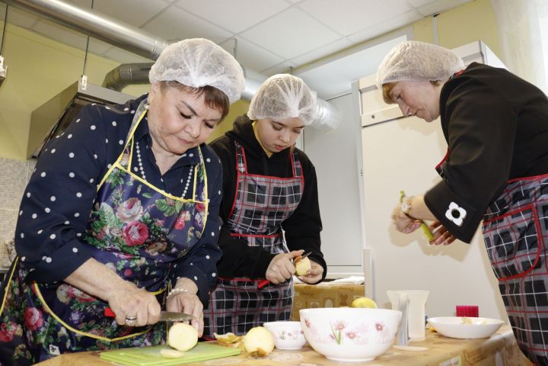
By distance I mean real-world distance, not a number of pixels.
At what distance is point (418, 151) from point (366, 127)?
1.16ft

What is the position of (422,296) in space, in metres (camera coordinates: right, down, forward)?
(0.40, 0.31, 1.21)

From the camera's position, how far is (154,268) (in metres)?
1.24

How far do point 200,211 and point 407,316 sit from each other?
0.63m

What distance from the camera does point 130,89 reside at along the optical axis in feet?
14.6

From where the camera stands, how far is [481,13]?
3.28m

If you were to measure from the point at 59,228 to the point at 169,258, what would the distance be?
0.34 metres

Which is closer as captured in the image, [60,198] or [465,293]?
[60,198]

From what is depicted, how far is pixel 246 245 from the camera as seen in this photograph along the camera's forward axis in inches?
67.9

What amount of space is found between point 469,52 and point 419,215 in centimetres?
127

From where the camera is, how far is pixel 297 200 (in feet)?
6.36

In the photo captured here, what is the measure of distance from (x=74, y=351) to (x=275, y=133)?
110 centimetres

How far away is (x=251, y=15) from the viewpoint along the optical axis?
11.4ft

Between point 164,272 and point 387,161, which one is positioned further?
point 387,161

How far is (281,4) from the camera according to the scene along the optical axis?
333 centimetres

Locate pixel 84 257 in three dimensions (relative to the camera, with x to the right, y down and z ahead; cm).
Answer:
(-43, 17, 100)

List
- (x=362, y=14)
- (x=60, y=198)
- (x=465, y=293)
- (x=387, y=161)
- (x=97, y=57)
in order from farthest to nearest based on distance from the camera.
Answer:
(x=97, y=57) > (x=362, y=14) > (x=387, y=161) > (x=465, y=293) > (x=60, y=198)

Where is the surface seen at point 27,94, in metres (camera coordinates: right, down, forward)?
(-2.08, -0.75, 3.78)

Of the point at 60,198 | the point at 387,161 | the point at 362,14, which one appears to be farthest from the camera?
the point at 362,14

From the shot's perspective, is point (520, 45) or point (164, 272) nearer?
point (164, 272)

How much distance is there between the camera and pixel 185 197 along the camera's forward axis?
1.27m

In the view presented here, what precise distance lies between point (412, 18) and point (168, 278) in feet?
10.1

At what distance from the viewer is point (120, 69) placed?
12.0ft
